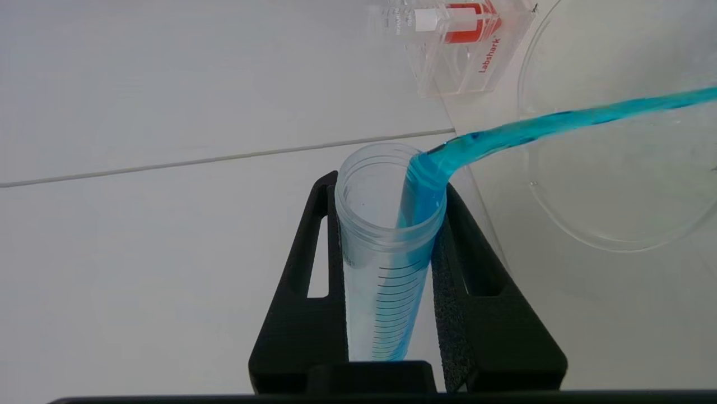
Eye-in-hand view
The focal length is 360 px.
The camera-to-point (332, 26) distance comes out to 0.52 m.
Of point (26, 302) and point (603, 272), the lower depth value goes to point (603, 272).
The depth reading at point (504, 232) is 0.41 m.
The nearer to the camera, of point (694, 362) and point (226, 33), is point (694, 362).
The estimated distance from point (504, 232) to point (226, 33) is 0.46 m.
